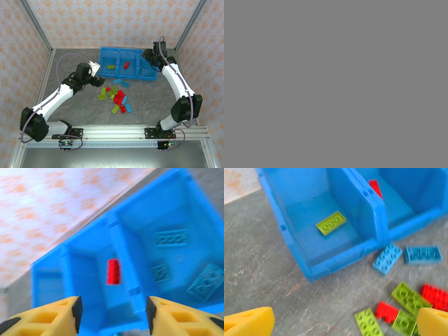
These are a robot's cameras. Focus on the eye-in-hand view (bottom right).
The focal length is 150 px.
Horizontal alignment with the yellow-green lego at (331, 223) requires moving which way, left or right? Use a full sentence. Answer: To grasp the yellow-green lego at (331, 223), the jaws have to slide left.
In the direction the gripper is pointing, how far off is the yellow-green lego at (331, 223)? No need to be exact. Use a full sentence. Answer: Projected onto the approach axis, the distance from the fingertips to the yellow-green lego at (331, 223) comes to 0.27 m.
